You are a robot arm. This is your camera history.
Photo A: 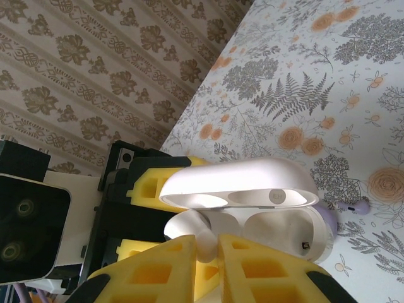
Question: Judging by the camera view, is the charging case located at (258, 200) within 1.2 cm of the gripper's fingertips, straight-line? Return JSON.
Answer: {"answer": false}

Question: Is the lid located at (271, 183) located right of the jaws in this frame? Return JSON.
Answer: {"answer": true}

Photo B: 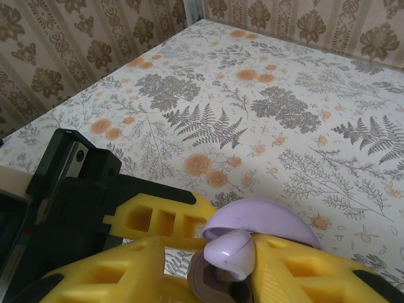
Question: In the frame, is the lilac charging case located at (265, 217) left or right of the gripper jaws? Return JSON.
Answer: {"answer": "right"}

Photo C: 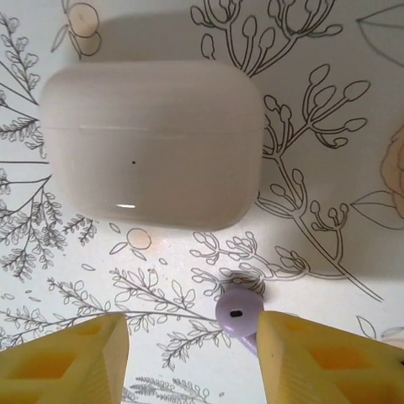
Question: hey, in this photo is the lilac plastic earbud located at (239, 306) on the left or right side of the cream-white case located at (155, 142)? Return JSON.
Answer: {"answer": "right"}

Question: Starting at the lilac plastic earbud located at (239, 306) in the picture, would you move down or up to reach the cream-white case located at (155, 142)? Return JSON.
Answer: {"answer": "up"}

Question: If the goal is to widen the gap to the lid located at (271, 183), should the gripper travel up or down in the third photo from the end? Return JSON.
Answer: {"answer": "down"}

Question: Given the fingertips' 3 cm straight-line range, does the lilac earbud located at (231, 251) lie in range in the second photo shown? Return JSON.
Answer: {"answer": true}

